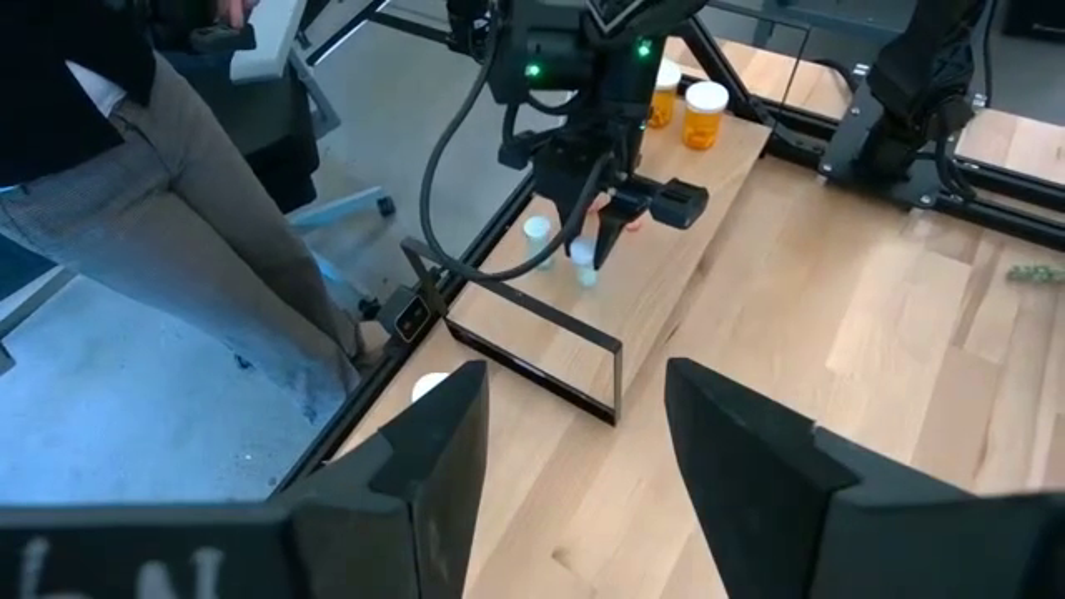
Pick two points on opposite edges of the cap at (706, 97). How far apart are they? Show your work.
Physical size ~ 4.6 cm
Endpoints: (686, 97), (728, 97)
Size in pixels = 728 - 686 = 42 px
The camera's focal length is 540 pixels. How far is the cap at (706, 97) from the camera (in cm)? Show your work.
Depth = focal length * physical size / size in pixels = 540 * 4.6 / 42 = 59.1 cm
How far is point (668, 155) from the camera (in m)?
0.640
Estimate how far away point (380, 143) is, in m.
2.042
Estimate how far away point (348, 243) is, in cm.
180.4
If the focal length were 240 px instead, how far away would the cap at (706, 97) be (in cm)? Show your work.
Depth = focal length * physical size / size in pixels = 240 * 4.6 / 42 = 26.3 cm
